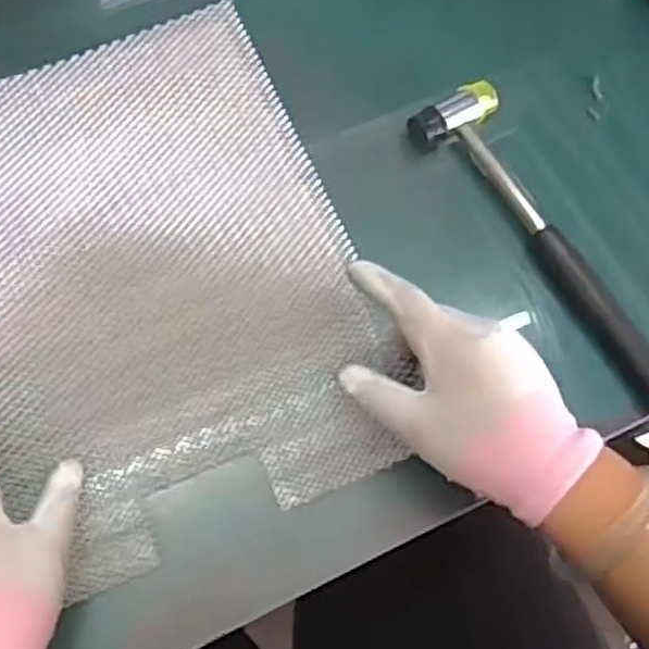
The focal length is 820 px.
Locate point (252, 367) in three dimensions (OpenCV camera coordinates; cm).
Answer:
(-4.5, 2.7, 50.8)

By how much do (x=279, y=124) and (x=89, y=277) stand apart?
0.161 metres

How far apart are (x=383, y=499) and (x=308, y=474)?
0.261 feet

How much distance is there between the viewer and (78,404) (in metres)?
0.482

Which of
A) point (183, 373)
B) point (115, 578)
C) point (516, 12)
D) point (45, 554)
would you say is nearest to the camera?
point (45, 554)

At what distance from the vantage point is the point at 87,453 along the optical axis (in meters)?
0.471

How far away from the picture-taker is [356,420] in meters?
0.492

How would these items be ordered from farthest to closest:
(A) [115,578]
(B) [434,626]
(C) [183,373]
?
(B) [434,626], (C) [183,373], (A) [115,578]

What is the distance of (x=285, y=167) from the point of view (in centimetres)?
53.5

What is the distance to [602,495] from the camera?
1.440ft

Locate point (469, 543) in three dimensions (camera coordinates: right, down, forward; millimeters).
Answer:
(115, 177, 689)

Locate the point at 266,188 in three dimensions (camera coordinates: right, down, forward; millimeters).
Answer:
(-38, -89, 534)

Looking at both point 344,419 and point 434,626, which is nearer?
point 344,419

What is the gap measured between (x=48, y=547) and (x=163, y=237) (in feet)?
0.688

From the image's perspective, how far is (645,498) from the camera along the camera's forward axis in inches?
17.41

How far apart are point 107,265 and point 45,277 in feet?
0.131

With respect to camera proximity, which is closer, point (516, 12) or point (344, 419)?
point (344, 419)

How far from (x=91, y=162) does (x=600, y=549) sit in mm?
382

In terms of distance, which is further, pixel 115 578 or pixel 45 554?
pixel 115 578

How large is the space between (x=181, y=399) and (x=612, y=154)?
593 mm

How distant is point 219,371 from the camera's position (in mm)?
507

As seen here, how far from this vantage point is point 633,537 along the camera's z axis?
43.3cm

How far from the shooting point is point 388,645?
27.62 inches
